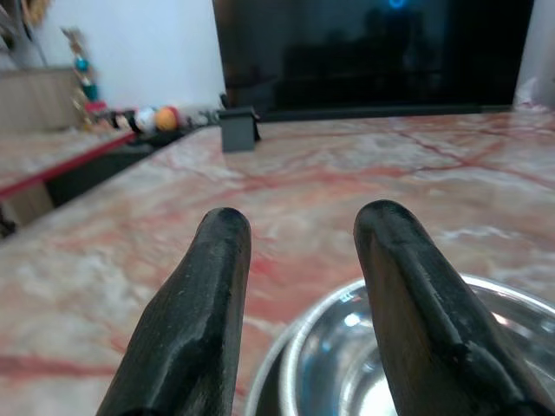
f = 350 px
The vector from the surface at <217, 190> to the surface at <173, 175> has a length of 12.5 cm.
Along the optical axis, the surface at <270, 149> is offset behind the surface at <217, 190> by 16.1 cm.
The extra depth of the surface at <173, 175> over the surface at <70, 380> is 36.4 cm.
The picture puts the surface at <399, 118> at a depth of 81.0 cm.
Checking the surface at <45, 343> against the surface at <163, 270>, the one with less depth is the surface at <45, 343>.
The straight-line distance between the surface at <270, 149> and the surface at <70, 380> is 51.3 cm.
